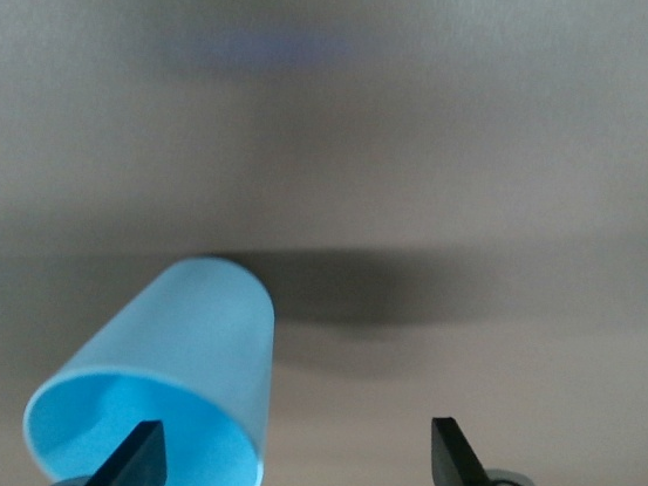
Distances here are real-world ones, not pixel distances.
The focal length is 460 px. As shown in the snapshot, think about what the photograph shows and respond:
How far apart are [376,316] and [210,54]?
0.127 metres

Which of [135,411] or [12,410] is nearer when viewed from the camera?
[135,411]

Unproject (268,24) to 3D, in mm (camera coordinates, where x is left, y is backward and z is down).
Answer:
(18, -154, -73)

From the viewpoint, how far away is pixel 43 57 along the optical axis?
0.165 m

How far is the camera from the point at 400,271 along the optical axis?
7.68 inches

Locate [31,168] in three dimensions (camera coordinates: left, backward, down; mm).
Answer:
(120, -186, -30)

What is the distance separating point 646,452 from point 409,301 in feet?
0.537

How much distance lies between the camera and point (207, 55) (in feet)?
0.526

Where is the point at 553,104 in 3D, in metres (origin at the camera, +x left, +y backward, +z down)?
(-0.080, -0.158, -0.048)

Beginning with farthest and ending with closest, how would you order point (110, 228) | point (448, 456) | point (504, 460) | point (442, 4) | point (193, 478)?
1. point (504, 460)
2. point (110, 228)
3. point (193, 478)
4. point (442, 4)
5. point (448, 456)

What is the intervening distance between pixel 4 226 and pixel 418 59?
187 millimetres

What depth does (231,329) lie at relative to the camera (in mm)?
166

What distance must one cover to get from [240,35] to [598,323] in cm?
19.0

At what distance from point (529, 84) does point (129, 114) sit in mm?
145

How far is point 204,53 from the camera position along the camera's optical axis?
0.160 m

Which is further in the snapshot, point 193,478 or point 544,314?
point 544,314

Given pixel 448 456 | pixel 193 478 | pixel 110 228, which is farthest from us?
pixel 110 228

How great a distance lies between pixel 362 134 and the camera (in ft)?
0.554

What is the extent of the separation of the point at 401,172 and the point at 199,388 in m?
0.105

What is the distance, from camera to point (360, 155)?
17.3 cm

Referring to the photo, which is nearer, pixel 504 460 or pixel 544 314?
pixel 544 314

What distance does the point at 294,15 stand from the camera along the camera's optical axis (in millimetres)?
152

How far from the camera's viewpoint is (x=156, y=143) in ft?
0.580
